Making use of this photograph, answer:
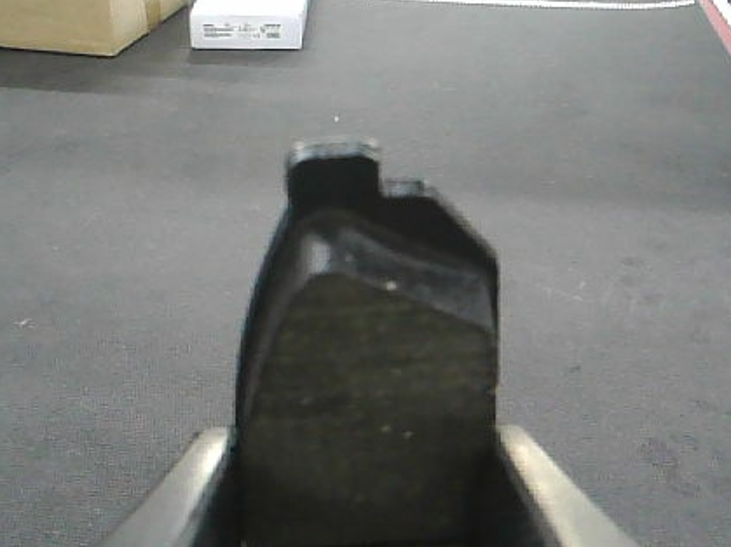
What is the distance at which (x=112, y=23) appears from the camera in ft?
3.27

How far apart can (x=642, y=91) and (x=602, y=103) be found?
62 millimetres

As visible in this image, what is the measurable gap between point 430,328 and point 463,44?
101.5 cm

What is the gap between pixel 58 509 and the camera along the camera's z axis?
1.456 feet

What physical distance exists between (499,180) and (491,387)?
26.24 inches

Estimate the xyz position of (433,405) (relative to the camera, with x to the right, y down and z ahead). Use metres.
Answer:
(0.009, 0.018, 0.117)

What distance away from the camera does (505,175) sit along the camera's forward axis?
2.552ft

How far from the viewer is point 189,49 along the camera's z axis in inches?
41.15

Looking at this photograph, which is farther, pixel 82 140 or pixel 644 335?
pixel 82 140

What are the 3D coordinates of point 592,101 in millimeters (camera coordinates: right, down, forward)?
(242, -184, 926)

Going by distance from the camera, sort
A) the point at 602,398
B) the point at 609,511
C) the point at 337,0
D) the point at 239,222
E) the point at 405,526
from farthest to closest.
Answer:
the point at 337,0
the point at 239,222
the point at 602,398
the point at 609,511
the point at 405,526

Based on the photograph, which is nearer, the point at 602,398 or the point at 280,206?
the point at 602,398

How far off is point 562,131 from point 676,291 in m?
0.29

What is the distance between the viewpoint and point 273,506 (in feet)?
0.40

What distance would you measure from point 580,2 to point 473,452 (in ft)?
4.00

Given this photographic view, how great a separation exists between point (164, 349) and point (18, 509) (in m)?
0.14

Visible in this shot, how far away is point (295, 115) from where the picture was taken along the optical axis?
88.4 centimetres

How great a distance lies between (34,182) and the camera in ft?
2.46

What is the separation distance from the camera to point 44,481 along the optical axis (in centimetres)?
45.9

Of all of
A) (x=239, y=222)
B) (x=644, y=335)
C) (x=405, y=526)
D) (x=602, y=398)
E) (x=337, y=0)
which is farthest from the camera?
(x=337, y=0)

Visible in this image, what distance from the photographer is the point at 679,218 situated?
2.330ft

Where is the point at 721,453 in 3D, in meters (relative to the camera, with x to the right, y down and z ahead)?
(0.198, 0.101, 0.483)

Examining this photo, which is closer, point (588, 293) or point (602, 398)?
point (602, 398)
